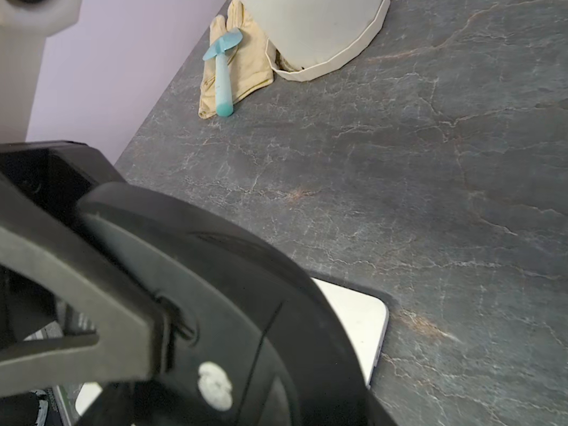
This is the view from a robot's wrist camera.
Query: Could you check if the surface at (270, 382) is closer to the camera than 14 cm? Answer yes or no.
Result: Yes
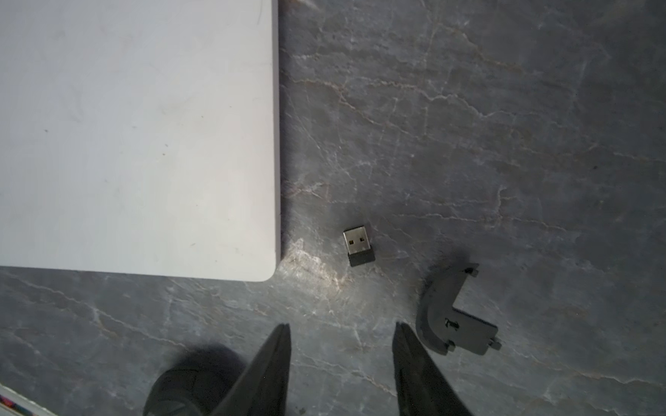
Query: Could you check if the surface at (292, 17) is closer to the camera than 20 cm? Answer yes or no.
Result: Yes
